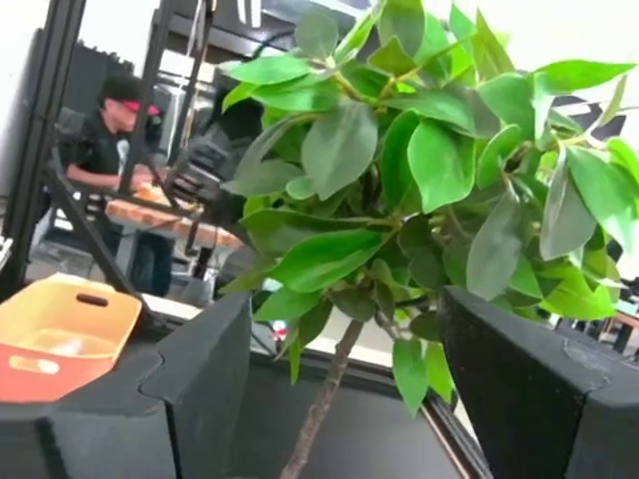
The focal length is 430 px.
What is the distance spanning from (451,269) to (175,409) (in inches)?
7.12

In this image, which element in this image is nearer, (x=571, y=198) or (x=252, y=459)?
(x=571, y=198)

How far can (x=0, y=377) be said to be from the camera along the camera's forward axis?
1.668ft

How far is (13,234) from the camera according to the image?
674mm

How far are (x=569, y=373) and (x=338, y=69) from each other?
0.631 feet

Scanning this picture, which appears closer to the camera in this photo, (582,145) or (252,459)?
(582,145)

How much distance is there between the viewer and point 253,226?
0.222 metres

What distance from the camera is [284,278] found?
20.7cm

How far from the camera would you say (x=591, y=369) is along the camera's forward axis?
0.211 ft

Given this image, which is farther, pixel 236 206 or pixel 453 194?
pixel 236 206

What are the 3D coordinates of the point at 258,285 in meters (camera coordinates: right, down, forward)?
(-0.033, 0.025, 0.235)

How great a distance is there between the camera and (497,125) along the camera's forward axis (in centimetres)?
19.5

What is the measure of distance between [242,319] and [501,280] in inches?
5.68

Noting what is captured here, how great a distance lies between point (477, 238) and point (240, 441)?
1.712 feet

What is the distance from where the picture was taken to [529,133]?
0.658ft

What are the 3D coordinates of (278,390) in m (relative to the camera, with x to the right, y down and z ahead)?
(-0.074, 0.274, 0.781)

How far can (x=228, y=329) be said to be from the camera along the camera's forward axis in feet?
0.274
